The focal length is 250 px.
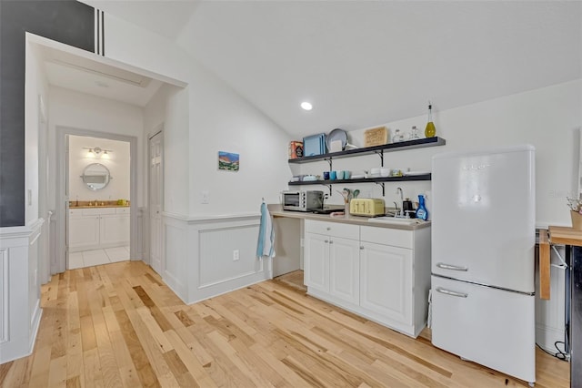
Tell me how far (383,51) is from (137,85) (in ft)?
10.2

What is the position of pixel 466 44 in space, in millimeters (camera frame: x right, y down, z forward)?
(1249, -1068, 1773)

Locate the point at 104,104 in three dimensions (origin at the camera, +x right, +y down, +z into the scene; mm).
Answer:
(-2888, -1384, 3840)

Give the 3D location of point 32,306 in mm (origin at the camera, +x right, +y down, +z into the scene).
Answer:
(-2107, 915, 2023)

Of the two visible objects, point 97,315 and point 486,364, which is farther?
point 97,315

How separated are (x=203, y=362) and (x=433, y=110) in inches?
114

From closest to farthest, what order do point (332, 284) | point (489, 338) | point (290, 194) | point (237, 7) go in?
point (489, 338), point (237, 7), point (332, 284), point (290, 194)

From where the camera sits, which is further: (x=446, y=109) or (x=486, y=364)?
(x=446, y=109)

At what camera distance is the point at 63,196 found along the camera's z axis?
11.7 feet

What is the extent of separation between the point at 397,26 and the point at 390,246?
5.56 feet

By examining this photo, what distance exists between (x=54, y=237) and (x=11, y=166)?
2308mm

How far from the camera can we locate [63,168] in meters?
3.56

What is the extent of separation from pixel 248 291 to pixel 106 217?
13.4 ft

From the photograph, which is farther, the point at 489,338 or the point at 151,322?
the point at 151,322

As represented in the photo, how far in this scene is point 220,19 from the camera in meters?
2.17

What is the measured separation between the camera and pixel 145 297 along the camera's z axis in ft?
9.18

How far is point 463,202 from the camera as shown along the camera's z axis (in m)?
1.78

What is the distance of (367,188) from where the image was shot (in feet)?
9.73

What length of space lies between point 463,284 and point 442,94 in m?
1.61

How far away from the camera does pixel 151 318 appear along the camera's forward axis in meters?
2.34

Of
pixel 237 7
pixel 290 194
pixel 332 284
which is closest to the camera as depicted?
pixel 237 7

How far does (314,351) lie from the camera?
186cm

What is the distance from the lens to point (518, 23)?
1561mm
